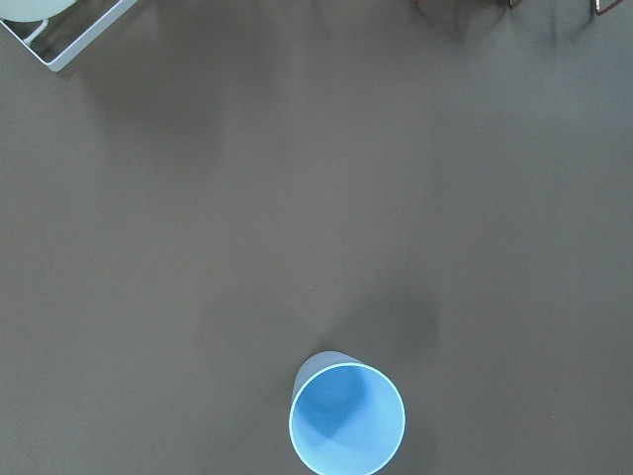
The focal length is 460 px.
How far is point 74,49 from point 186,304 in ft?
0.714

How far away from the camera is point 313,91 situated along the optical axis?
15.27 inches

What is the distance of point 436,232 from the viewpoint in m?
0.398

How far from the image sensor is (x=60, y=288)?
1.175 feet

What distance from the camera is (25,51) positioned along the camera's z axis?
36.0cm

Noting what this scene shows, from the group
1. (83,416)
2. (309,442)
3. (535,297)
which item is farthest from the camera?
(535,297)

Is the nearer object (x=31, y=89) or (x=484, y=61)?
(x=31, y=89)

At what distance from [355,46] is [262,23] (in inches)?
3.17

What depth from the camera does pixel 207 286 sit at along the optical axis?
0.372 meters

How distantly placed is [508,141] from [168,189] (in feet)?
0.972

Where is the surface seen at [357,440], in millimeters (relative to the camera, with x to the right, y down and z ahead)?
(30, 150, 343)

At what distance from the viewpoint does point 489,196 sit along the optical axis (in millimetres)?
405

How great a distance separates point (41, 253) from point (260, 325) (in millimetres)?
180

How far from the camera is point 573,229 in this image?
41.4 cm

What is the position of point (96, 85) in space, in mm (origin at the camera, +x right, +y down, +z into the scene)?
(-176, -123, 366)

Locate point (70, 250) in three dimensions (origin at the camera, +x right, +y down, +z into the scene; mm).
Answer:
(-193, 8, 360)

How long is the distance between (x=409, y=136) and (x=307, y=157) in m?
0.092

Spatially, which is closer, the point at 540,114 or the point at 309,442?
the point at 309,442

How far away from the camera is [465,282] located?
399mm

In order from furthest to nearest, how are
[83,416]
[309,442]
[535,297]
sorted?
[535,297] > [83,416] > [309,442]

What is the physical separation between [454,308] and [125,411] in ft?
0.926

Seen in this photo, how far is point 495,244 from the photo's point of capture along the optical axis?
404mm

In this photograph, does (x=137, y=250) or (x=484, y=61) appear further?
(x=484, y=61)
